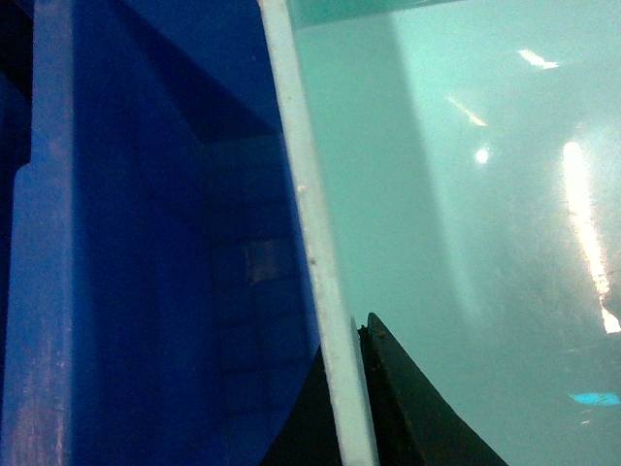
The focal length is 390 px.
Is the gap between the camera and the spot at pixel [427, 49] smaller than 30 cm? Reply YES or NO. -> YES.
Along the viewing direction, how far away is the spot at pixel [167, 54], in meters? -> Somewhere near 0.230 m.
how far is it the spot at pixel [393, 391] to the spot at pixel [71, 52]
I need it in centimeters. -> It comes to 17.8 cm.
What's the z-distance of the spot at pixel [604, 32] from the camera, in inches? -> About 7.0 in.
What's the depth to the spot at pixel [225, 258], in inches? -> Maybe 12.2 in.
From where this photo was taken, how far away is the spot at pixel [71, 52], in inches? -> About 6.3 in.
